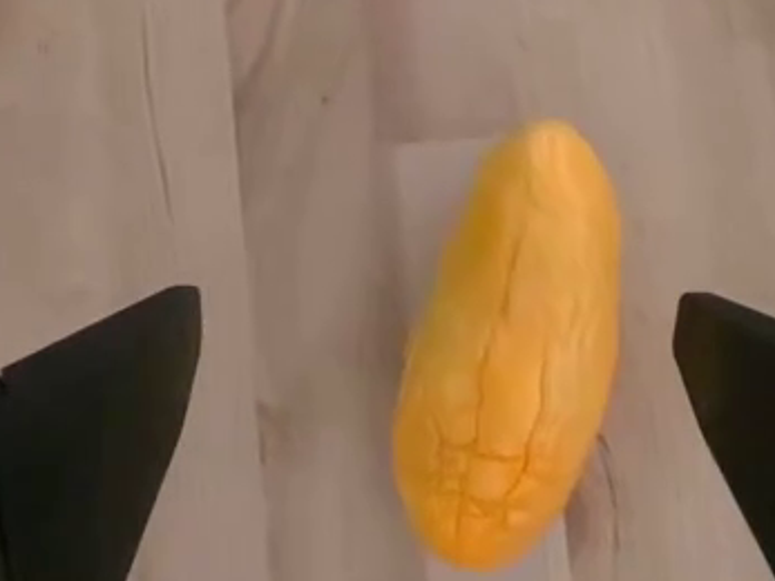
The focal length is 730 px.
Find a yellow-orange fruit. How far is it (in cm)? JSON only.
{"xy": [508, 343], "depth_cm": 17.2}
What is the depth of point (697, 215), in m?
0.218
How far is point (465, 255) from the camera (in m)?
0.184
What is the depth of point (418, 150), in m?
0.232
